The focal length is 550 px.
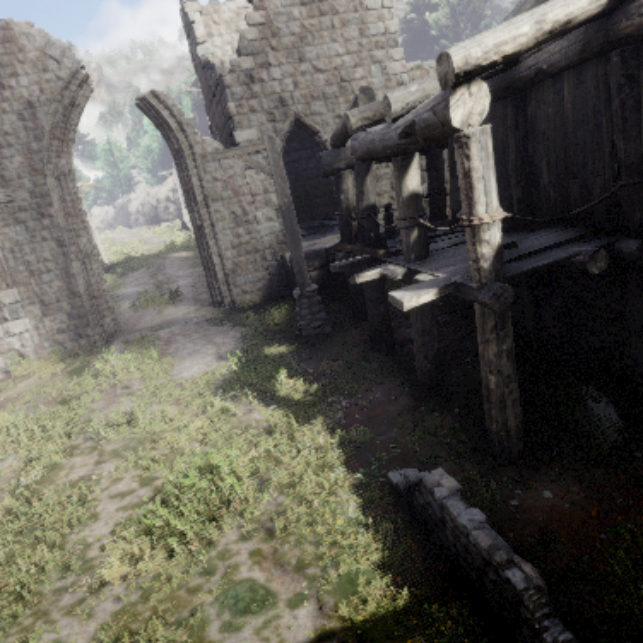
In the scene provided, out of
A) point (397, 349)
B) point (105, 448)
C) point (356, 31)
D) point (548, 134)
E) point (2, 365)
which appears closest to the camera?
point (548, 134)

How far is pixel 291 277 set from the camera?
1666cm

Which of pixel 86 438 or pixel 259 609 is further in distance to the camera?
pixel 86 438

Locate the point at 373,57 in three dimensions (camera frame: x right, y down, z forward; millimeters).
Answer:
(1700, -8616, 17231)

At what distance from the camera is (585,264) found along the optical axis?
662 centimetres

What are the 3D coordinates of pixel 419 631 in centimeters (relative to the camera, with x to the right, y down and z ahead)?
(88, 274, 505)

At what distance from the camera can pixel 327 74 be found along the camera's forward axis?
16924 millimetres

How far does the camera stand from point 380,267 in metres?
9.07

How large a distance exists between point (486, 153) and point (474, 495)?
4001 mm

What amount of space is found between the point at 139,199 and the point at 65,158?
5114 centimetres

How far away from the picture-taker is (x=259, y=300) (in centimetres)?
1746

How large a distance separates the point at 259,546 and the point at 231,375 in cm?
527

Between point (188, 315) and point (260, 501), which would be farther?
point (188, 315)

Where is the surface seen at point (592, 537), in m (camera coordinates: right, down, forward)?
(2.76, 2.18, 5.69)

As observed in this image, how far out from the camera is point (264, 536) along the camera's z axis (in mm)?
6628

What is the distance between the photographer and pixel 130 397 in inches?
458

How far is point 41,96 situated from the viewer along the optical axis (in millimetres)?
15005

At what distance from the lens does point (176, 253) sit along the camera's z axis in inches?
1178

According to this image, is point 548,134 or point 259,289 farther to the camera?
point 259,289

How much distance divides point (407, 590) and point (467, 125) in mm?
5009

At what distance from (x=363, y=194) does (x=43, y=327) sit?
10.6 m

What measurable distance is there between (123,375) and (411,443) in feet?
24.2

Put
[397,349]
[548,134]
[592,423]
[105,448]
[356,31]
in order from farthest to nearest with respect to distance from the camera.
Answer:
[356,31] > [397,349] > [105,448] > [548,134] > [592,423]
